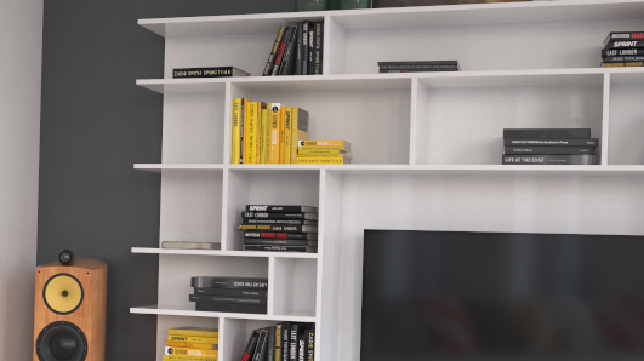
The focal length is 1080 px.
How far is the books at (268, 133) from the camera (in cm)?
442.9
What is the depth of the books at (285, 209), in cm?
440.7
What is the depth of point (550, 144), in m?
4.018
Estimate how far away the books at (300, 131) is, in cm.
439.4
